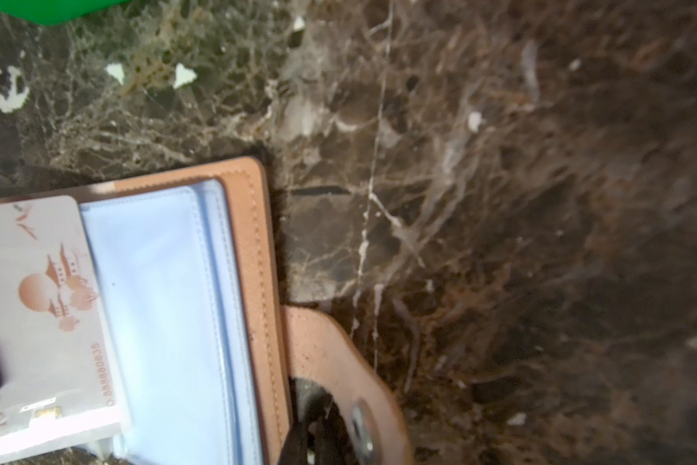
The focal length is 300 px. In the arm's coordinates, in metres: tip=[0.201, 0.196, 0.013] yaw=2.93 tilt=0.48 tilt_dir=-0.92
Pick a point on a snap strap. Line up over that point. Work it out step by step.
Snap strap: pixel (347, 381)
Spot straight below the gripper: (309, 430)
Offset right in the image ~ 0.014 m
Offset up in the image ~ 0.021 m
Image right, in the arm's axes = (cos(yaw), sin(yaw)) = (cos(2.93), sin(2.93)) = (-0.978, 0.210)
Image up, in the arm's axes = (-sin(yaw), cos(yaw)) = (-0.210, -0.978)
Move = offset right * image right + offset up * image up = 0.014 * (-0.978, 0.210) + 0.021 * (-0.210, -0.978) = (-0.018, -0.018) m
Goal = tip + move = (0.201, 0.196) + (-0.018, -0.018) = (0.183, 0.178) m
Length of the move = sqrt((-0.018)**2 + (-0.018)**2) = 0.025 m
Lined up before moving (within 0.02 m)? 0.025 >= 0.02, so no
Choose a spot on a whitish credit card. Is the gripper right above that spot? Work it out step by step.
Whitish credit card: pixel (14, 312)
Spot straight below the gripper: (309, 430)
Offset right in the image ~ -0.098 m
Offset up in the image ~ 0.034 m
Image right, in the arm's axes = (cos(yaw), sin(yaw)) = (cos(2.93), sin(2.93)) = (-0.978, 0.210)
Image up, in the arm's axes = (-sin(yaw), cos(yaw)) = (-0.210, -0.978)
Move = offset right * image right + offset up * image up = -0.098 * (-0.978, 0.210) + 0.034 * (-0.210, -0.978) = (0.089, -0.054) m
Goal = tip + move = (0.201, 0.196) + (0.089, -0.054) = (0.290, 0.142) m
Length of the move = sqrt(0.089**2 + (-0.054)**2) = 0.104 m
Lined up (within 0.02 m)? 0.104 >= 0.02, so no
